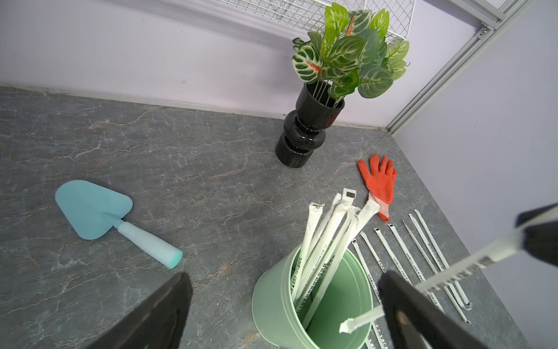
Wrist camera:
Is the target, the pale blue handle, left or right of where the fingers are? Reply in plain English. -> Relative to the gripper, the pale blue handle is on the left.
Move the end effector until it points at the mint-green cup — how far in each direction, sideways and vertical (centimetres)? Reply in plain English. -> In its own frame, the gripper should go toward the mint-green cup by 8.4 centimetres to the right and 15.6 centimetres down.
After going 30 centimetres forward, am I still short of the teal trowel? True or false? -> False
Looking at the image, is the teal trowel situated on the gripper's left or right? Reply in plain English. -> With respect to the fingers, the teal trowel is located on the left.
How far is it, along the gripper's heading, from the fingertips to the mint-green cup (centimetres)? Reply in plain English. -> To be level with the mint-green cup, the gripper must still advance 9.2 centimetres.
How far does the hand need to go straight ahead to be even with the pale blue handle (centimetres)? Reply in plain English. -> In the gripper's forward direction, the gap from the tips to the pale blue handle measures 14.5 centimetres.
